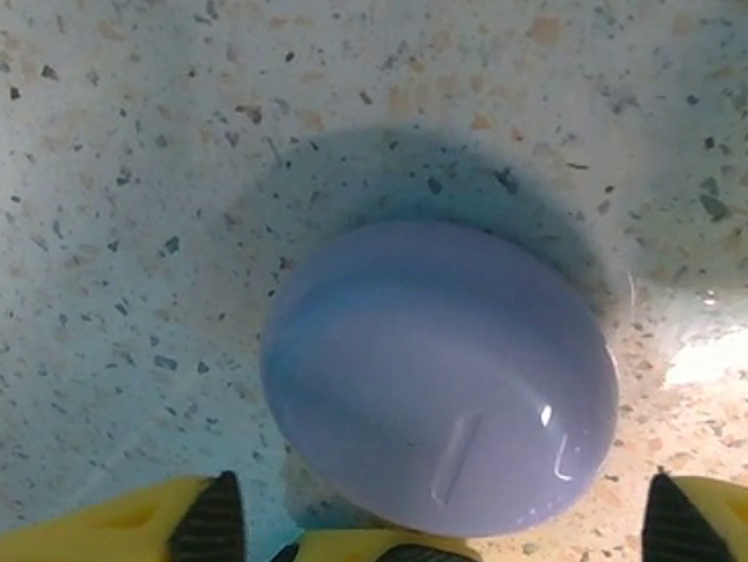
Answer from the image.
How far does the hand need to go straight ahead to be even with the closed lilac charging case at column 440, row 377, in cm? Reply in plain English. I'd say 1.0 cm.
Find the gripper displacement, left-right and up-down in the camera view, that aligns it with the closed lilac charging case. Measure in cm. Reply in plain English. That's 0.0 cm left and 1.3 cm up.
